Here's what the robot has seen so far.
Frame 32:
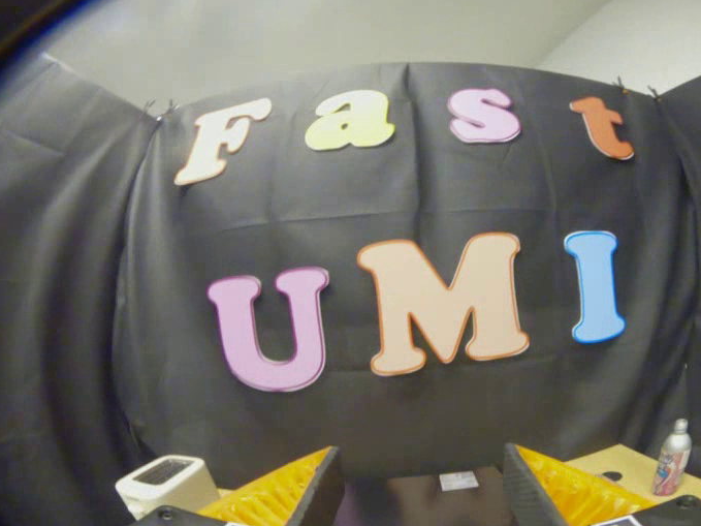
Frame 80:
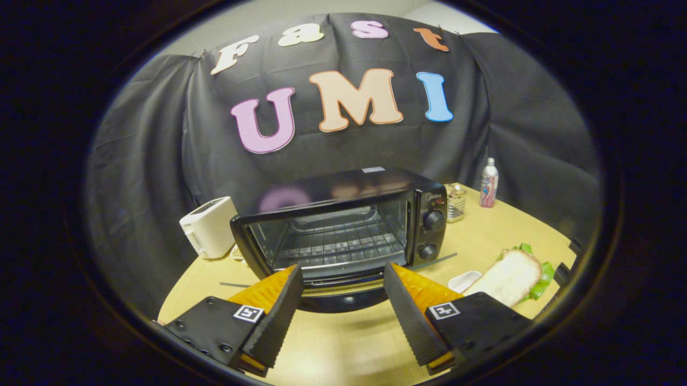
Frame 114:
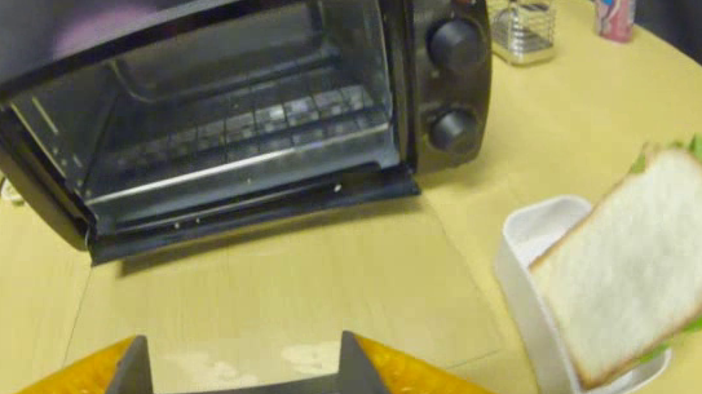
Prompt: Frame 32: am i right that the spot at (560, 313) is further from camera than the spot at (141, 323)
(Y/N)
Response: N

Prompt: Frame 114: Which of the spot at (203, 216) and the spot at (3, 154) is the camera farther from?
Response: the spot at (203, 216)

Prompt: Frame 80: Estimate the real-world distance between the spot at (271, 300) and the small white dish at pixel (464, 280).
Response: 28.2 centimetres

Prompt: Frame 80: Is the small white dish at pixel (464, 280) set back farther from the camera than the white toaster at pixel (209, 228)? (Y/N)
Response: N

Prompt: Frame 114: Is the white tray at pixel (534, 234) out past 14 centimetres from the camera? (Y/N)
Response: Y

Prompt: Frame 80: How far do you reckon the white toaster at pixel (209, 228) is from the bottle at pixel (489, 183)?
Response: 90.6 centimetres

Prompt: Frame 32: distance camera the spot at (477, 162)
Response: 77.8 centimetres

